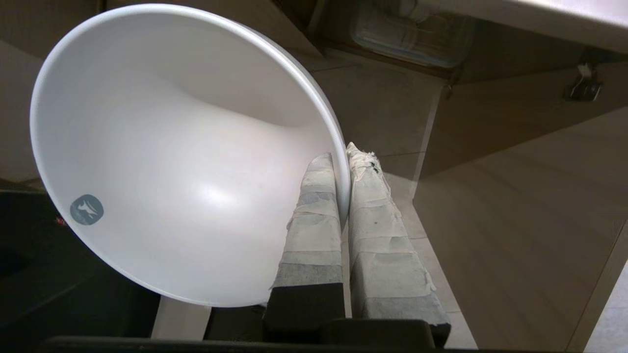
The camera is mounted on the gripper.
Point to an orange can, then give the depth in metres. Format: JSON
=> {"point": null, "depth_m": null}
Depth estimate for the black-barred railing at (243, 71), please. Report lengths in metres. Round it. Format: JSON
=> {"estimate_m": null}
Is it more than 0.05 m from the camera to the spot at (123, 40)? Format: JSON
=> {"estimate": true}
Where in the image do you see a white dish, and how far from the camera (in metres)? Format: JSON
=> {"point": [162, 147], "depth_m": 0.16}
